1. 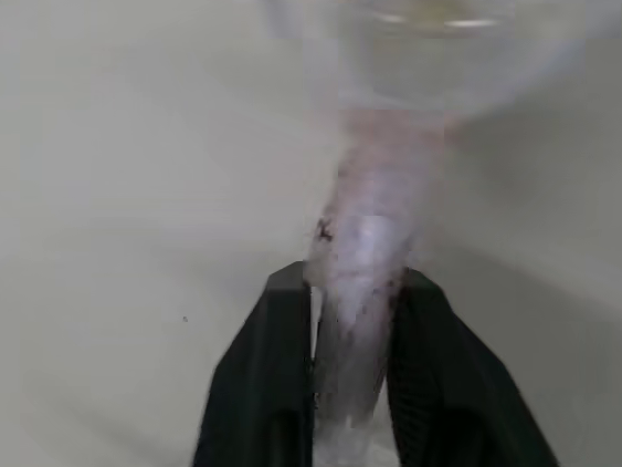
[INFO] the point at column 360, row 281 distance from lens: 73 mm.
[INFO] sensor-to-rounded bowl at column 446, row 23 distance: 110 mm.
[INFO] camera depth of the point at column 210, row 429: 59 mm.
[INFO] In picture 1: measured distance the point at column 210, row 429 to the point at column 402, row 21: 103 mm.
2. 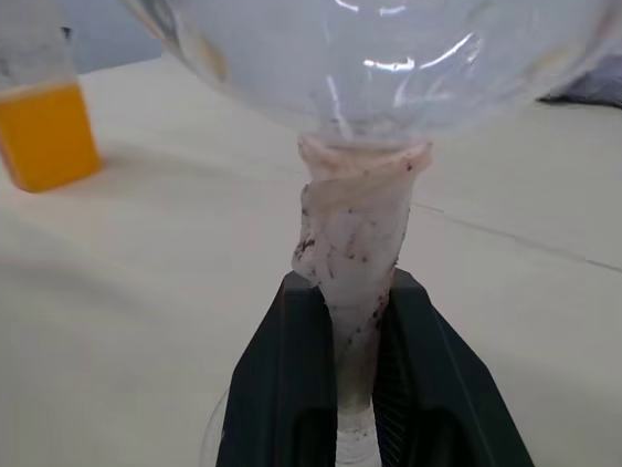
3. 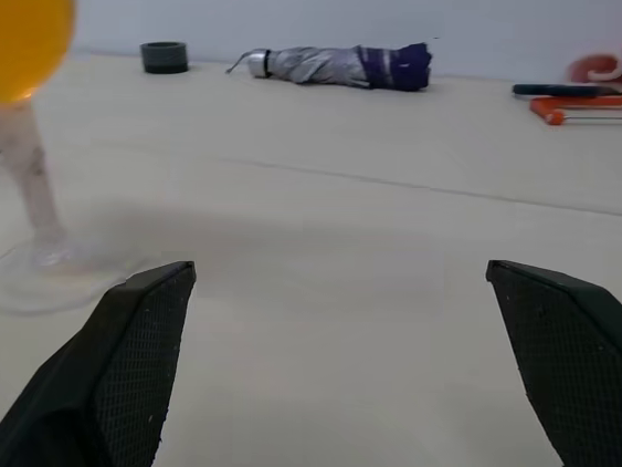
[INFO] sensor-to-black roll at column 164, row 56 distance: 610 mm.
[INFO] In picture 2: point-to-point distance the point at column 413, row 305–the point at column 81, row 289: 174 mm.
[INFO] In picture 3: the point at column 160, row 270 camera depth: 92 mm.
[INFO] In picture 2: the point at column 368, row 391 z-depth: 78 mm.
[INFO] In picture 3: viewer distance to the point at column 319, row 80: 561 mm.
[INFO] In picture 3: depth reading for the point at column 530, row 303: 87 mm.
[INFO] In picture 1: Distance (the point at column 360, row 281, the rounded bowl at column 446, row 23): 76 mm.
